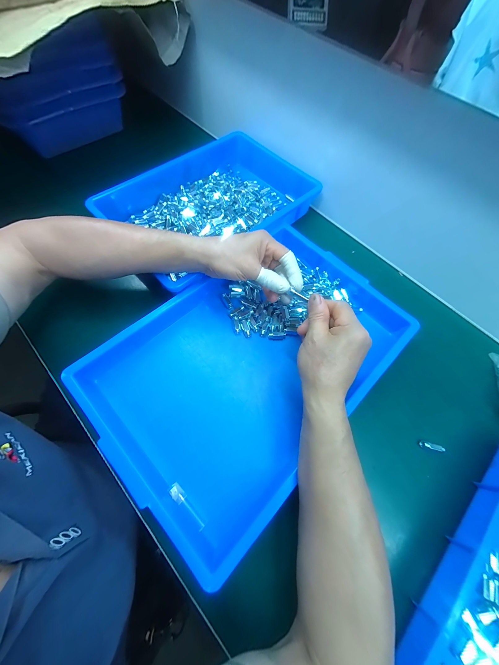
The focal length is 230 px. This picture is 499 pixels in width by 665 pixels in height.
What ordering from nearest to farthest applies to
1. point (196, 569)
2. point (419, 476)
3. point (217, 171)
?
point (196, 569) < point (419, 476) < point (217, 171)

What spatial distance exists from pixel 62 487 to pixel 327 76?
2.281 feet

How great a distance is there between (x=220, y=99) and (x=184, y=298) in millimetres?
541

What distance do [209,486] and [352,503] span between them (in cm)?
15.8

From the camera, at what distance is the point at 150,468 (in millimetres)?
285

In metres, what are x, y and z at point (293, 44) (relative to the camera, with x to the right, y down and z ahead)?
(0.070, -0.461, 0.366)

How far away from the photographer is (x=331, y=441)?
225 millimetres

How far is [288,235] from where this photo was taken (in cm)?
42.2

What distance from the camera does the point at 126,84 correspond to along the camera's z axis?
0.509m

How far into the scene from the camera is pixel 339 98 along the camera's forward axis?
0.394 metres

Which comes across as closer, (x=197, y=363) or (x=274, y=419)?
(x=274, y=419)

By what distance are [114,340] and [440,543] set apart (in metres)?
0.482

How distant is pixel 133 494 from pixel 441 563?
0.365 metres

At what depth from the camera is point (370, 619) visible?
18.2 centimetres

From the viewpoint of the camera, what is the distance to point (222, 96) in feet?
1.761

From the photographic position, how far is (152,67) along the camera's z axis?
486 mm

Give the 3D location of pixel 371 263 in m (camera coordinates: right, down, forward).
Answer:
(0.242, -0.137, 0.455)

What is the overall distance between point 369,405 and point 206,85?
0.763 m

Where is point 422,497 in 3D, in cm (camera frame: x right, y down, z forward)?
(22.6, 21.6, 29.9)

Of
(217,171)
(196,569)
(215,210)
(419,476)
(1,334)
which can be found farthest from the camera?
(217,171)

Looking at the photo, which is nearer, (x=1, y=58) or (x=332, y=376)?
(x=332, y=376)

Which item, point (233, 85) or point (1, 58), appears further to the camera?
point (233, 85)

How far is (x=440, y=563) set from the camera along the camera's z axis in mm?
265
